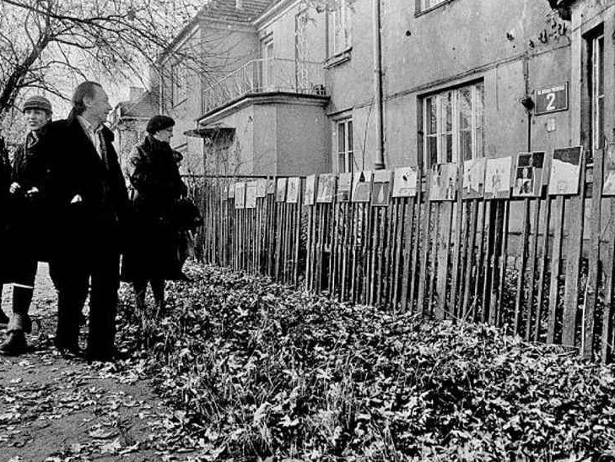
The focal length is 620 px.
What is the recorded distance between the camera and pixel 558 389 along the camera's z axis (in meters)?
3.61

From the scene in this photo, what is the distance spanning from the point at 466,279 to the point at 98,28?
281 inches

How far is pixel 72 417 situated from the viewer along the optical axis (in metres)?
3.33

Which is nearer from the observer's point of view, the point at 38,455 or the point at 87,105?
the point at 38,455

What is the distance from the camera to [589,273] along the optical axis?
430 centimetres

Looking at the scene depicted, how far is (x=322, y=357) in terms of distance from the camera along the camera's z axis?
14.0 ft

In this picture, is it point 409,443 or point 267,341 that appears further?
point 267,341

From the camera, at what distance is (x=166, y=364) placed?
4.30m

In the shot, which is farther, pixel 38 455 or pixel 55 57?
pixel 55 57

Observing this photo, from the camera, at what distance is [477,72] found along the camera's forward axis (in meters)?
10.8

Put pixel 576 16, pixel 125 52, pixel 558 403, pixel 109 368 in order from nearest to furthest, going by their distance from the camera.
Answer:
pixel 558 403, pixel 109 368, pixel 576 16, pixel 125 52

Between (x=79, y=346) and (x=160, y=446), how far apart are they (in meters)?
2.03

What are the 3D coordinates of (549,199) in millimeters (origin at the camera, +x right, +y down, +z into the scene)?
(1767, -229, 4634)

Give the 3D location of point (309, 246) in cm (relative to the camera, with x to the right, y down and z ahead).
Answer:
(2, 18, 756)

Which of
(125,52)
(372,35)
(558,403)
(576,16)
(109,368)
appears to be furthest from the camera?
(372,35)

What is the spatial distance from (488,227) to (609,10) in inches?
145

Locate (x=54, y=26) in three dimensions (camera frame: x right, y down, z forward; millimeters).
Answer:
(-4495, -3627, 10777)

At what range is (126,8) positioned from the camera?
9189 millimetres

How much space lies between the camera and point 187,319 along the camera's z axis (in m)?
5.62

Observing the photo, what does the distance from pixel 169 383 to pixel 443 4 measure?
31.6 ft

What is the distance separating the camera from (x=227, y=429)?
10.1 feet

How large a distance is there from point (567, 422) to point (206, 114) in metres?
17.3

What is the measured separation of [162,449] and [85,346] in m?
2.13
